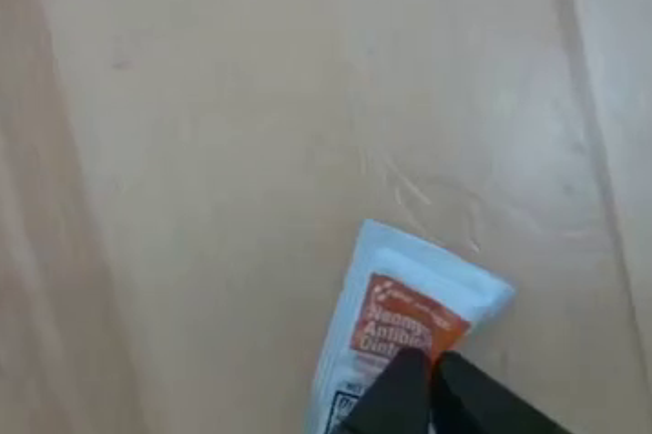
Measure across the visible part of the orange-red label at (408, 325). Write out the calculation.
Physical span ≈ 1.7 cm
Opposite edges: (360, 309), (455, 341)
Span in the image = sqrt((455 - 360)^2 + (341 - 309)^2) = 100 px
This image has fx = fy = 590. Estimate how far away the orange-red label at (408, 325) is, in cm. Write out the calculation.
Distance = focal length * physical span / span in the image = 590 * 1.7 / 100 = 10.0 cm
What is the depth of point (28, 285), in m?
0.101
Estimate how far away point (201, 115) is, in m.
0.100
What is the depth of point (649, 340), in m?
0.101
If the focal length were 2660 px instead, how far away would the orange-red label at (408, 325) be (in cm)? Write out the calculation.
Distance = focal length * physical span / span in the image = 2660 * 1.7 / 100 = 45.2 cm
